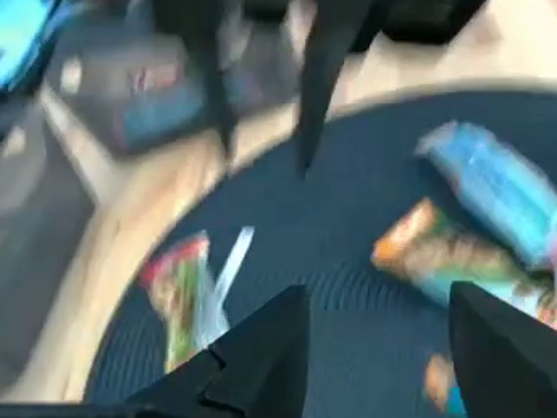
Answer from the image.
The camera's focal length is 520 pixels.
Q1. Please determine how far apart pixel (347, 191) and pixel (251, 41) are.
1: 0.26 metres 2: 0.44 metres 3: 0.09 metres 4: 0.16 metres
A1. 4

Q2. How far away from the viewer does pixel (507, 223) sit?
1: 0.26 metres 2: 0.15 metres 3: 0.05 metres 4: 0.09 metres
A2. 1

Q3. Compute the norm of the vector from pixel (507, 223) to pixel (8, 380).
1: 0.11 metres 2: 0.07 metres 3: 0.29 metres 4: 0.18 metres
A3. 3

